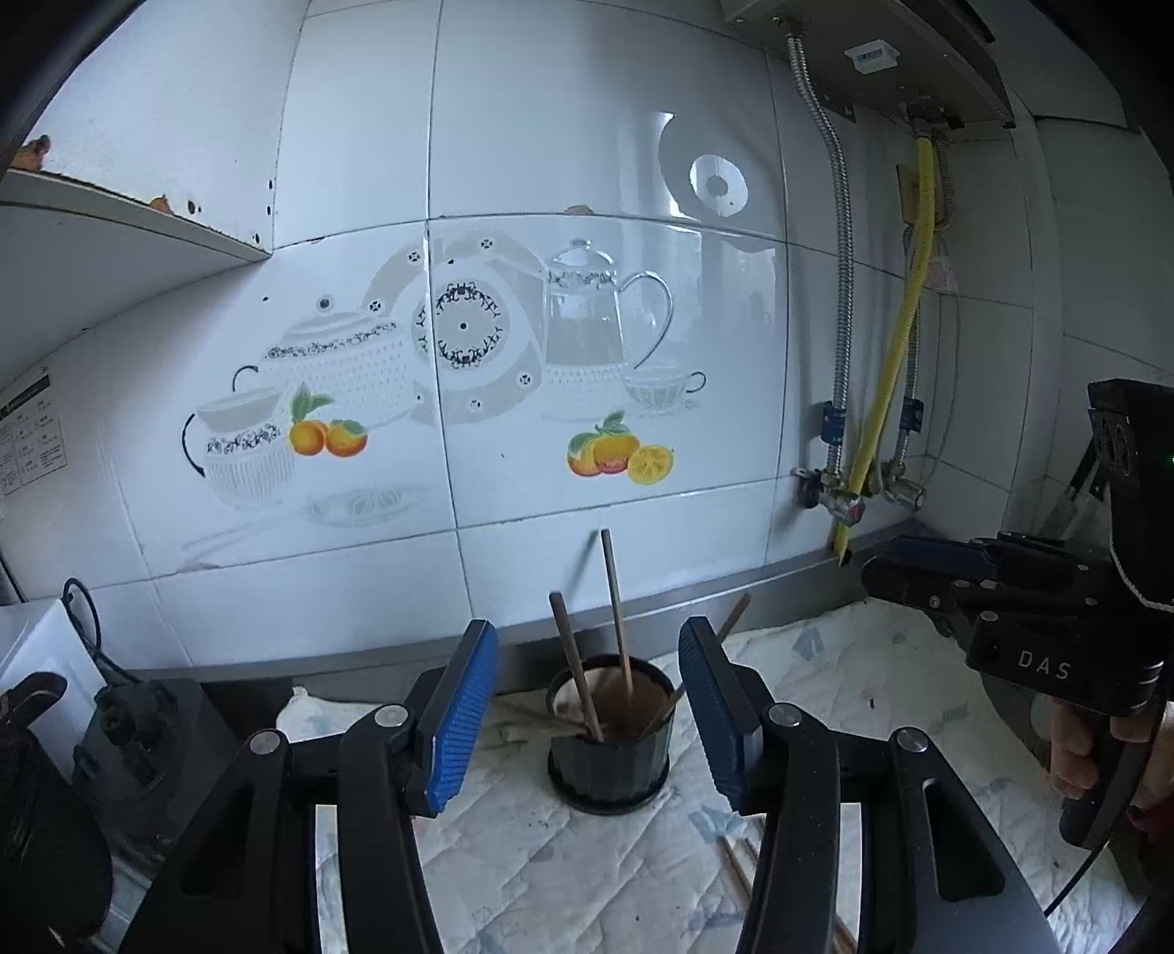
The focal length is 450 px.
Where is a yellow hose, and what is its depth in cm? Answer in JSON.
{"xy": [899, 343], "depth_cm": 36.3}
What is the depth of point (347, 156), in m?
0.221
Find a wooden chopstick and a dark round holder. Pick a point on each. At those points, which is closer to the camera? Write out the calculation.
Wooden chopstick: pixel (605, 534), depth ≈ 40.2 cm
Dark round holder: pixel (617, 776), depth ≈ 31.5 cm
Compare the depths: 31.5 < 40.2
Closer: dark round holder
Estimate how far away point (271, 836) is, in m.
0.042
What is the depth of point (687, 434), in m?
0.401
